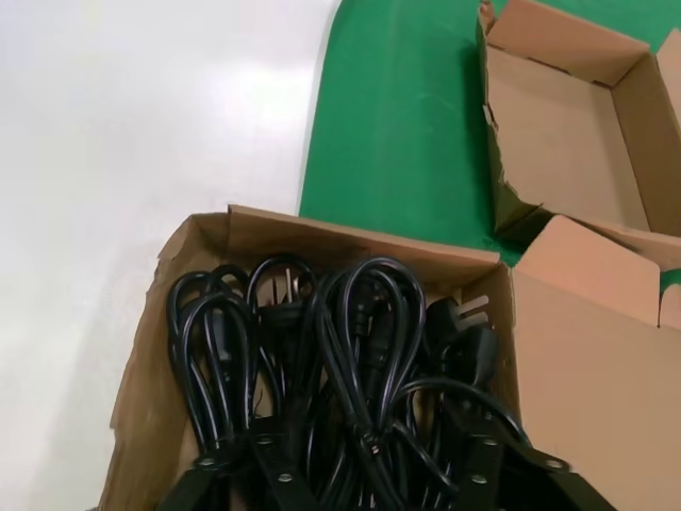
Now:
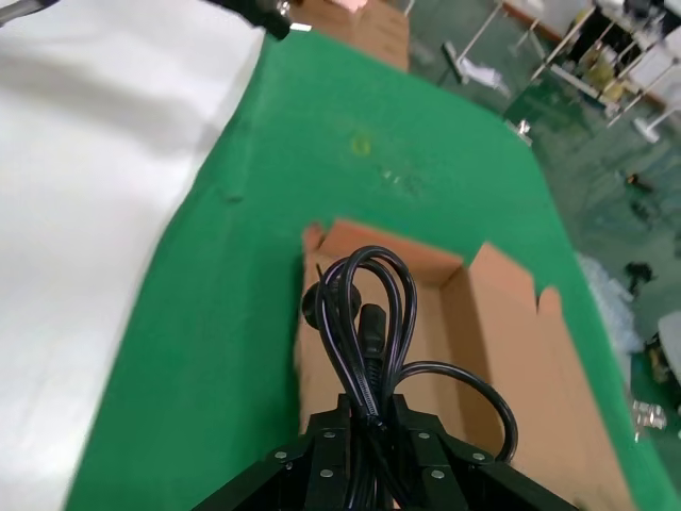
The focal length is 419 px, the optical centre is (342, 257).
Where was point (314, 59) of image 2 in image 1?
out of view
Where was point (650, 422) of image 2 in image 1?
out of view
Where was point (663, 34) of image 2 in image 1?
out of view
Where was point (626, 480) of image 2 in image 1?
out of view
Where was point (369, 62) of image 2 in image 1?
out of view
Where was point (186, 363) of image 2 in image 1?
[377, 130]
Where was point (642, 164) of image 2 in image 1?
out of view
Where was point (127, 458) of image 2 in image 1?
[341, 197]
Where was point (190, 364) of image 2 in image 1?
[381, 131]
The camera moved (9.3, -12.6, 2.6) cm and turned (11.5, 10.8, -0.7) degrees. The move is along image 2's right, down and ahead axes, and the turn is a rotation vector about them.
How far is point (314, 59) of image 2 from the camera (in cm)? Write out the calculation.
In image 1: out of view, so can't triangulate
Depth ≈ 72.7 cm
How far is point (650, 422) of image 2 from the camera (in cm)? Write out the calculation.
In image 1: out of view, so can't triangulate
Depth ≈ 56.7 cm
